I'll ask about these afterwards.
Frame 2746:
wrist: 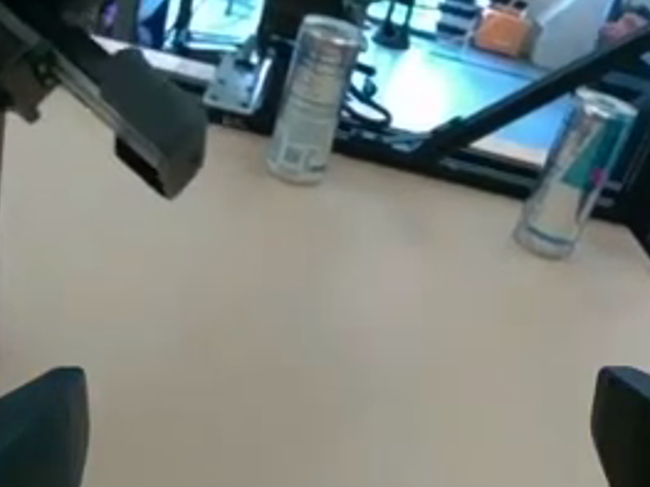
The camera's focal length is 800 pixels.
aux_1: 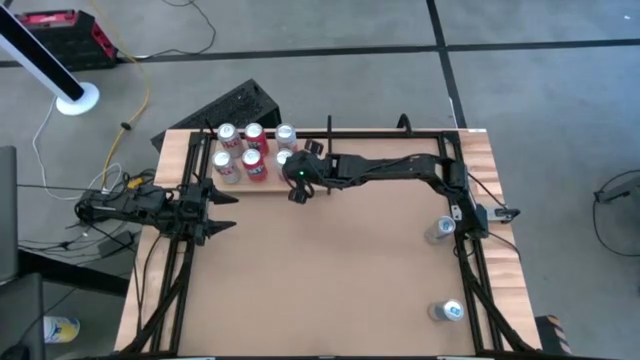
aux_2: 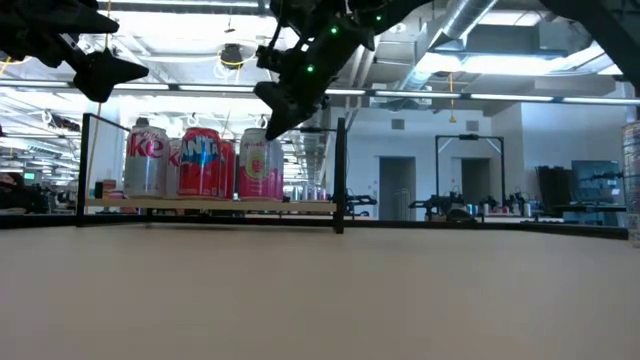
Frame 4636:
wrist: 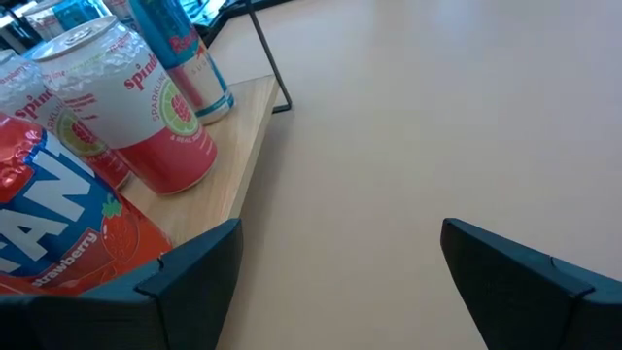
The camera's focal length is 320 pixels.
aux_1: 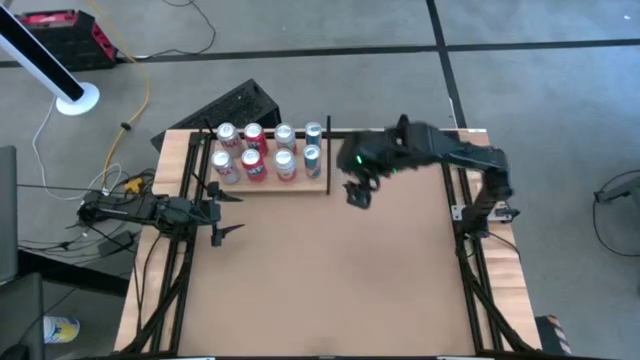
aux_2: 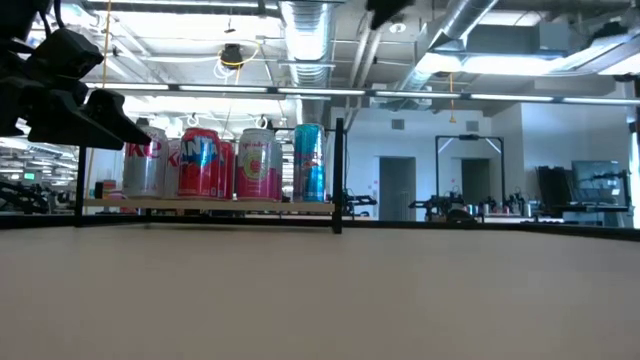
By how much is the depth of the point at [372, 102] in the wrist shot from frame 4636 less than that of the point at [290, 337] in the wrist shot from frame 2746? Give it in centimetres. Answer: 16.4
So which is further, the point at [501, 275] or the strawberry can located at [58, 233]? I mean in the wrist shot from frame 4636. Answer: strawberry can located at [58, 233]
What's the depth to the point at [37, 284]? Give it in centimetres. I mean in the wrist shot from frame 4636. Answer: 14.8
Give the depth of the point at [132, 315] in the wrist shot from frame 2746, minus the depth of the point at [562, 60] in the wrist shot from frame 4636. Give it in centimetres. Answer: 18.4
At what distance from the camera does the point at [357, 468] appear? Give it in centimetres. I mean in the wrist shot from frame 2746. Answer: 42.3
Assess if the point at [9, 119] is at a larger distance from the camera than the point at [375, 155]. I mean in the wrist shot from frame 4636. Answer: Nope
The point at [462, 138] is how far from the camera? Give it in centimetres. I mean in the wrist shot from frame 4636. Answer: 27.6
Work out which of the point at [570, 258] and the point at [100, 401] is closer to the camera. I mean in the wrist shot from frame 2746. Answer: point at [100, 401]
